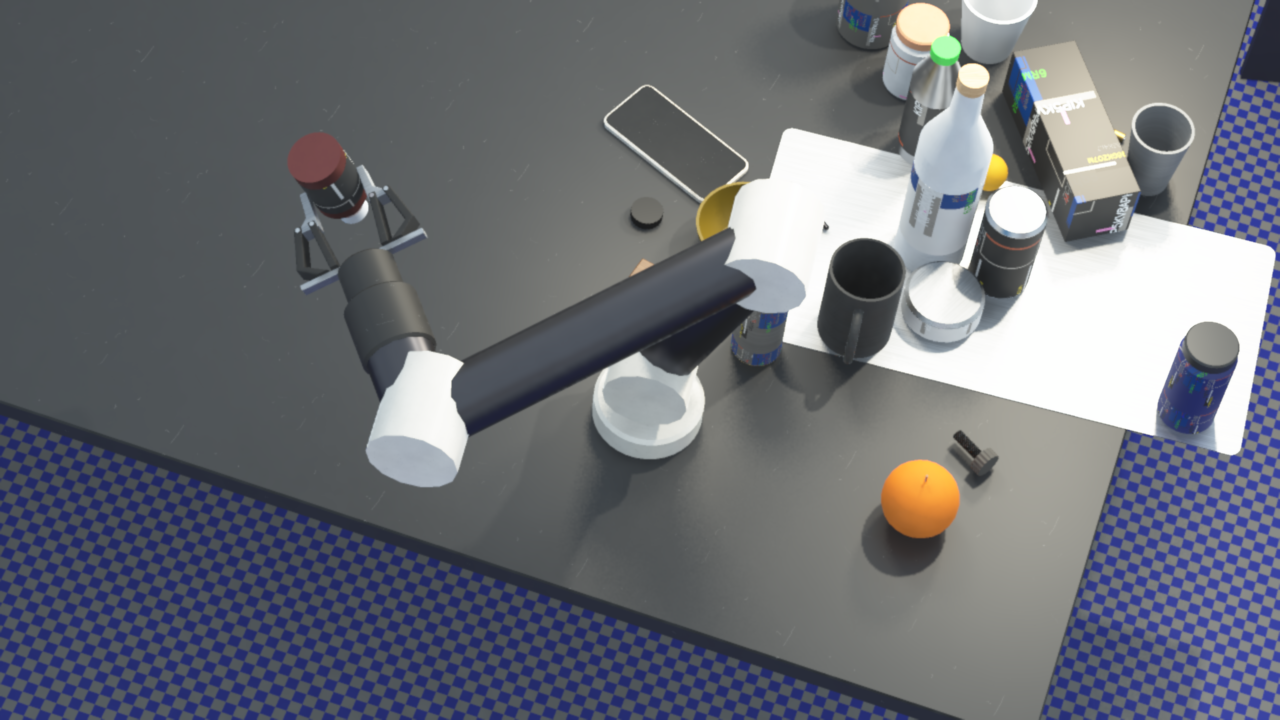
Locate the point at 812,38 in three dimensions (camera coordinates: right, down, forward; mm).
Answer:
(191, -357, 3670)

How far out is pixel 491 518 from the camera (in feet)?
10.872

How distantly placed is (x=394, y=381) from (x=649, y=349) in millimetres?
324

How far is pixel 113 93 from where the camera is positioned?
11.682 feet

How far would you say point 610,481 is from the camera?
131.76 inches

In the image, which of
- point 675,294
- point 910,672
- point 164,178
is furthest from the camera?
point 164,178

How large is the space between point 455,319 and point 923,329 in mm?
488

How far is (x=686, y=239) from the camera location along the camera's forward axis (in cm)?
351.3

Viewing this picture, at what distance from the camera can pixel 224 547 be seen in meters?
4.013

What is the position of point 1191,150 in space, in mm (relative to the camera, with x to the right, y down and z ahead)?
(605, -230, 3625)

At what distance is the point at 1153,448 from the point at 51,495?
1378mm

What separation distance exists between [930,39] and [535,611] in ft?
2.959

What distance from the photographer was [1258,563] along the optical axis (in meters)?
4.106

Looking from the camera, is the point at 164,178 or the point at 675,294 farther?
the point at 164,178

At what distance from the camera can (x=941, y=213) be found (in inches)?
134.29

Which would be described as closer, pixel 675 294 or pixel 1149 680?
pixel 675 294

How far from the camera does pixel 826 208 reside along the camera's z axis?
11.635 ft
